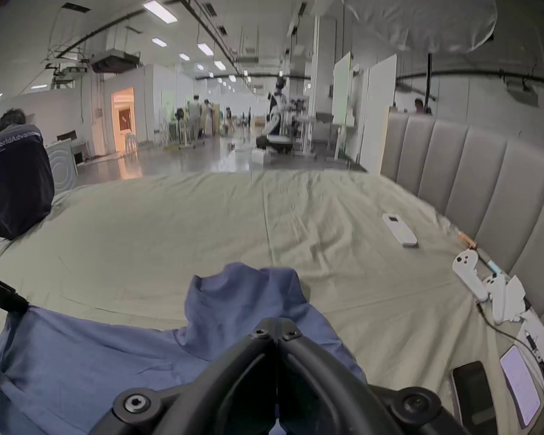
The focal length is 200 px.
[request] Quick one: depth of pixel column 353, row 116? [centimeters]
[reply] Around 329.3 centimeters.
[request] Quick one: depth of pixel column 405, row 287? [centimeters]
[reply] Around 29.5 centimeters.
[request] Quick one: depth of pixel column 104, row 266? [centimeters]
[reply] Around 31.8 centimeters.
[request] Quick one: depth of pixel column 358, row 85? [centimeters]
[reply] Around 304.0 centimeters.
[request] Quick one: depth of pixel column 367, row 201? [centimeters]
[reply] Around 62.5 centimeters.
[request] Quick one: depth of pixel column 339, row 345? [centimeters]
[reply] Around 20.6 centimeters.
